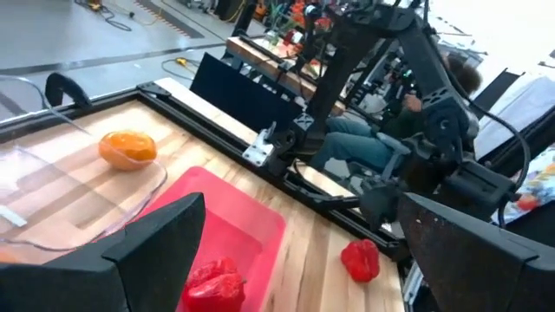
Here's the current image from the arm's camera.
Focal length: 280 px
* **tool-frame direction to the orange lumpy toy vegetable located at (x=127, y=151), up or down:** down
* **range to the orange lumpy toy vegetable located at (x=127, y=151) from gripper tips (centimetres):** 43
